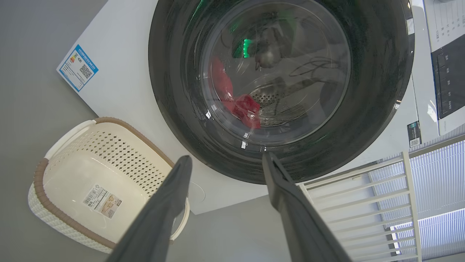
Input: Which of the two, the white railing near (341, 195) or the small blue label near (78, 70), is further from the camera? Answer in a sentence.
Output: Of the white railing near (341, 195) and the small blue label near (78, 70), the camera is farther from the white railing.
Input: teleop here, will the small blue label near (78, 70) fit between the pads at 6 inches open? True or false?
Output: True.
